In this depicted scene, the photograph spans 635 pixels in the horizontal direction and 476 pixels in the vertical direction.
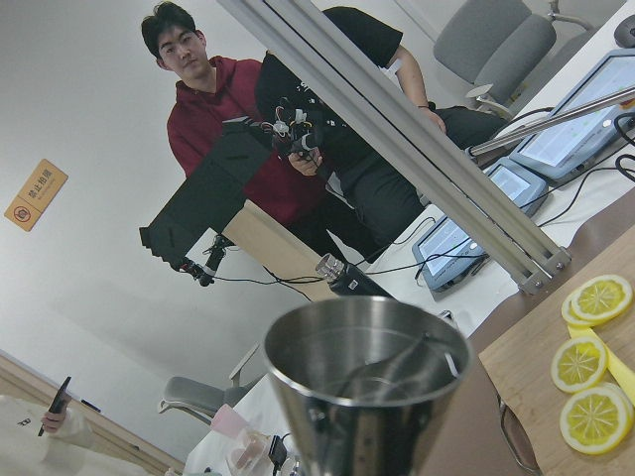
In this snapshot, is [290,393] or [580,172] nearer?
[290,393]

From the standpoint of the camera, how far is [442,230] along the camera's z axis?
3.438 feet

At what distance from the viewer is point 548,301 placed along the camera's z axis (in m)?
0.524

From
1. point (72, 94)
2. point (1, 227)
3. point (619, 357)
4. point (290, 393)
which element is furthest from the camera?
point (1, 227)

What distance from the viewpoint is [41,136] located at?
90.61 inches

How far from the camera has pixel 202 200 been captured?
1.151 metres

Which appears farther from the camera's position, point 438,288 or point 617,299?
point 438,288

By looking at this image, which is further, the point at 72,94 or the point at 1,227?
the point at 1,227

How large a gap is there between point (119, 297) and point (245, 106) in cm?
146.1

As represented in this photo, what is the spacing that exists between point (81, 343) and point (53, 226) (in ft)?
2.281

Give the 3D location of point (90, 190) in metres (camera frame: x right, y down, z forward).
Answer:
(-1.181, -0.260, 2.398)

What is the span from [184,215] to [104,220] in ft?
4.958

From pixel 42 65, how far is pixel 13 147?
43.4 cm

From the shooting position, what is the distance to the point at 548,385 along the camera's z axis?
45.2 cm

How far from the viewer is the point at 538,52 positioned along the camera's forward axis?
2.030 meters

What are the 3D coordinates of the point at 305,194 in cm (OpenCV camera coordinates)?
(-5.0, -17.8, 178.8)

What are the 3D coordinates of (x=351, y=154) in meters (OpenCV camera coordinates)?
(0.114, -0.292, 1.557)

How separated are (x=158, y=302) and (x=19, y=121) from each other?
3.787ft

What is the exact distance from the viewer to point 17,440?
4.203 ft

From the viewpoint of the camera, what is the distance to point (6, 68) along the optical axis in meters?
2.202

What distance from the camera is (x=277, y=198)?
1775 mm

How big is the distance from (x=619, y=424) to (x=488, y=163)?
2.820ft

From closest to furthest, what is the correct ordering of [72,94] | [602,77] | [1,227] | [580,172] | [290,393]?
1. [290,393]
2. [580,172]
3. [602,77]
4. [72,94]
5. [1,227]
